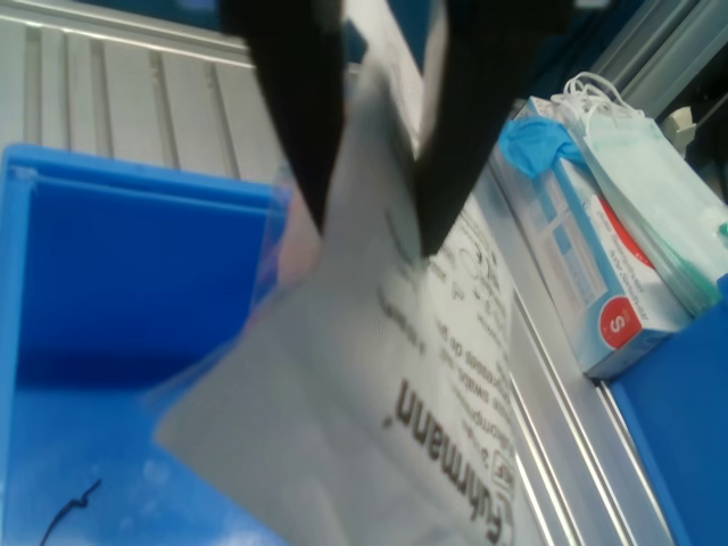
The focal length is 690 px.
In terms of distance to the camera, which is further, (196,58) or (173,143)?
(196,58)

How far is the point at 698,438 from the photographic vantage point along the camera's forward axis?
1.423 ft

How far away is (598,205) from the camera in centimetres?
51.8

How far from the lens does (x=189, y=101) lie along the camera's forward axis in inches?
19.28

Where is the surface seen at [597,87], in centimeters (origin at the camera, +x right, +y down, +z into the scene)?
(21.0, -16.1, 62.8)

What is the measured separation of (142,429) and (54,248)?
0.103 metres

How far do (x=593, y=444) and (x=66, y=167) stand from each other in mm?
361

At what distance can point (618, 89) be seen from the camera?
0.669m

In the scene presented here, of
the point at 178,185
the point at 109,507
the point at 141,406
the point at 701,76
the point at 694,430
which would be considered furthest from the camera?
the point at 701,76

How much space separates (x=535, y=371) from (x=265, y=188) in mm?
267

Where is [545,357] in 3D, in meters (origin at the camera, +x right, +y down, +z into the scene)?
(0.127, 0.064, 0.487)

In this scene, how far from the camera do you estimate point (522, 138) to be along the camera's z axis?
562 mm

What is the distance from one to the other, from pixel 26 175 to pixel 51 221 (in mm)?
23

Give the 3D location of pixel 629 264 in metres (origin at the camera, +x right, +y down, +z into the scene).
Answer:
(0.185, -0.001, 0.487)

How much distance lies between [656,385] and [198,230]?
334 millimetres

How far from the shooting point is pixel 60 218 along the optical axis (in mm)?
263

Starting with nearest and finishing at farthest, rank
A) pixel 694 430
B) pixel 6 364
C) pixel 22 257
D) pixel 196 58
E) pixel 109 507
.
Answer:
1. pixel 6 364
2. pixel 22 257
3. pixel 109 507
4. pixel 694 430
5. pixel 196 58

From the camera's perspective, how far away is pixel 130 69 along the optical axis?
483 mm

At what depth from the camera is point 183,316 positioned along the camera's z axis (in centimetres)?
32.9

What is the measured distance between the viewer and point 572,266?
0.514 metres

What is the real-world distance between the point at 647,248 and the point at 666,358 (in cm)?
8.1

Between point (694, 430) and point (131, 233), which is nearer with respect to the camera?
point (131, 233)

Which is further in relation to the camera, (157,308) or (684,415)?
(684,415)
